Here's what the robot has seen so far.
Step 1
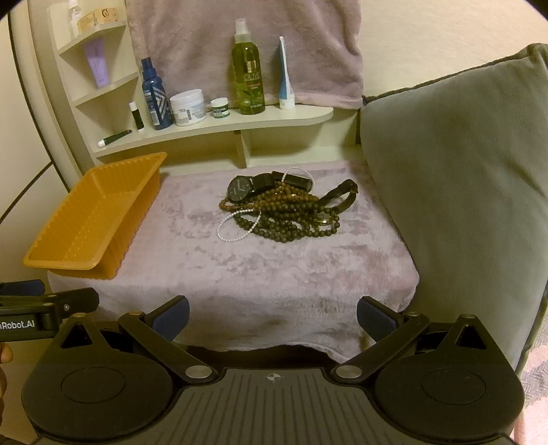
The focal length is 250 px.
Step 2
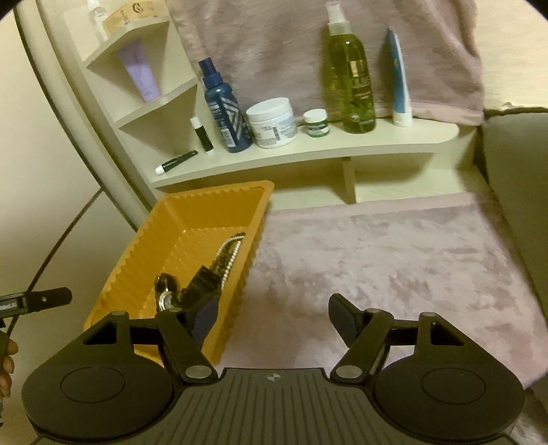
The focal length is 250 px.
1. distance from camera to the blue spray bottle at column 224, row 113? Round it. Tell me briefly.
Approximately 33 centimetres.
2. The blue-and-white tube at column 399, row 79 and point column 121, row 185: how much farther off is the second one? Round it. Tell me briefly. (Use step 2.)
By about 27 centimetres.
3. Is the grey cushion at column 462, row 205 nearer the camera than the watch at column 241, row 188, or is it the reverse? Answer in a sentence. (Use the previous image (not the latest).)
I'd say the grey cushion.
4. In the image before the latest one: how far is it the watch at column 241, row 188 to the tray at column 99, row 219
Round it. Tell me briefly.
Around 30 centimetres.
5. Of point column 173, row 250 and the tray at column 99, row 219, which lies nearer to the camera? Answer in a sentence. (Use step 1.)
The closer one is point column 173, row 250.
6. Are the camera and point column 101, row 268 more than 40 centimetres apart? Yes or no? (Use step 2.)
Yes.
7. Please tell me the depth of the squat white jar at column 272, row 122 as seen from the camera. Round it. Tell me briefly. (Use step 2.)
Depth: 32 centimetres.
